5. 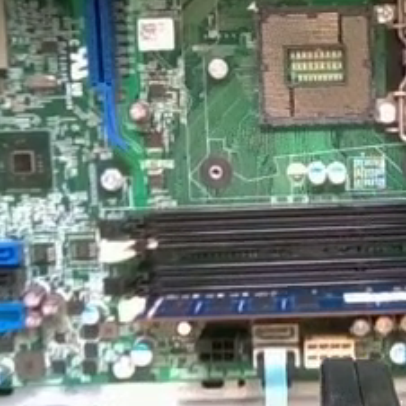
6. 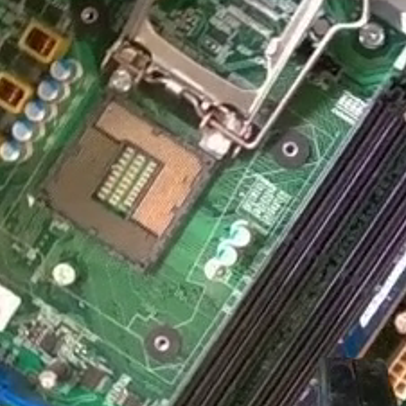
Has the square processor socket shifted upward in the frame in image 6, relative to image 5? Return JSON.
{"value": "no"}
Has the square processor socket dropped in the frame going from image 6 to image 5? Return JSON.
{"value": "no"}
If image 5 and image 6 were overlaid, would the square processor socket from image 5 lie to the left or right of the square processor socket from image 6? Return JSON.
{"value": "right"}
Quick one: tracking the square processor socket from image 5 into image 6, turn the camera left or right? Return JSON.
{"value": "left"}
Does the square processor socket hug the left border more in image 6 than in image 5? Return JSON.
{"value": "yes"}
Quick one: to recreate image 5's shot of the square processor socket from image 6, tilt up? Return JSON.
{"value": "no"}
